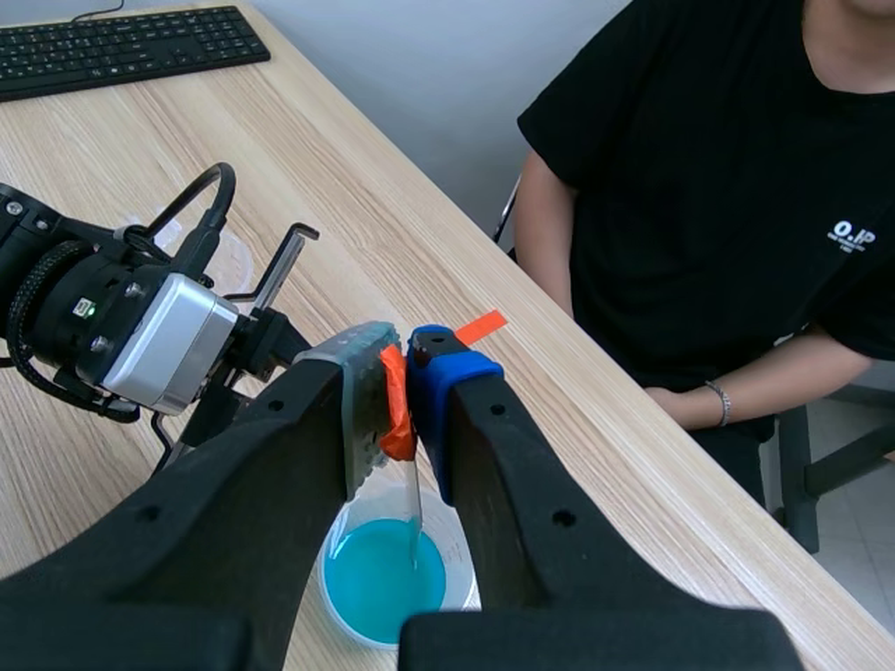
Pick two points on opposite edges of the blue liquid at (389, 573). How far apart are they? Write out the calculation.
Physical size: about 7.5 cm
Endpoints: (340, 613), (431, 541)
Size in pixels = sqrt((431 - 340)^2 + (613 - 541)^2) = 116 px
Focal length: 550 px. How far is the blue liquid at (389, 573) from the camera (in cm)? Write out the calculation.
Depth = focal length * physical size / size in pixels = 550 * 7.5 / 116 = 35.6 cm
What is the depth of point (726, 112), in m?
0.569
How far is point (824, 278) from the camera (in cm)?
60.2
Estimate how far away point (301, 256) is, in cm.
54.7
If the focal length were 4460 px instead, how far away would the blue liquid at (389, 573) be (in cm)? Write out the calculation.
Depth = focal length * physical size / size in pixels = 4460 * 7.5 / 116 = 288.4 cm
